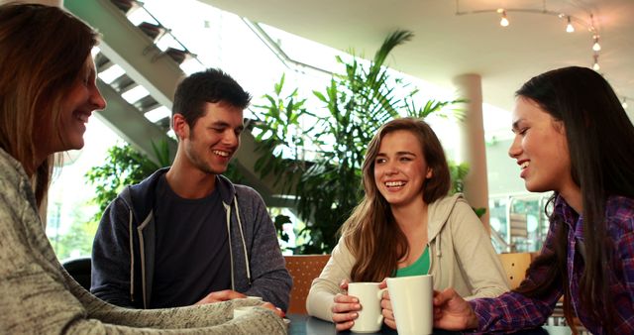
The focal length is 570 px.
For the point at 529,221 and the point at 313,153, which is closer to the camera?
the point at 313,153

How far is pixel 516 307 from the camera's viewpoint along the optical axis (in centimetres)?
125

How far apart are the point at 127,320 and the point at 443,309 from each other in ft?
2.10

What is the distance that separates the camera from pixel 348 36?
665 cm

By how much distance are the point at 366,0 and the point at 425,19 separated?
86 centimetres

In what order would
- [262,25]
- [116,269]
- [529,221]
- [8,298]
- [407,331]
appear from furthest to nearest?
1. [529,221]
2. [262,25]
3. [116,269]
4. [407,331]
5. [8,298]

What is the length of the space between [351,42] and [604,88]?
592cm

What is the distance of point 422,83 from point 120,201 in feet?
24.6

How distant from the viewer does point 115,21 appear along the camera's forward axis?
475 cm

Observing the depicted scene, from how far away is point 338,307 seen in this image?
3.85 ft

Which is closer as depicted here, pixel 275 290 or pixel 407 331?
pixel 407 331

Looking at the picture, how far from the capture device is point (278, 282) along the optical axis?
1768mm

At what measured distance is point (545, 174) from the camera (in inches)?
45.7

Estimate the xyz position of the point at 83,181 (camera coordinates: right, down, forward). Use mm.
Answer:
(-2275, 140, 5559)

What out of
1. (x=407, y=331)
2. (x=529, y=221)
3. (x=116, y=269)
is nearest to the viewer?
(x=407, y=331)

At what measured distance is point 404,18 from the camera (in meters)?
6.16

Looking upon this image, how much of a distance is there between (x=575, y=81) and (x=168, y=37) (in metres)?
4.58

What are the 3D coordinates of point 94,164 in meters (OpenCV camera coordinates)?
(-2.17, -0.03, 5.57)

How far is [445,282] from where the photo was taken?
180 centimetres

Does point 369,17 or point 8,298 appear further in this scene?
point 369,17

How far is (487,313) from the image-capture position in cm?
123

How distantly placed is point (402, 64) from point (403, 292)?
697 centimetres

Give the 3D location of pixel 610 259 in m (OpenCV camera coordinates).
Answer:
(0.52, 0.16, 1.00)
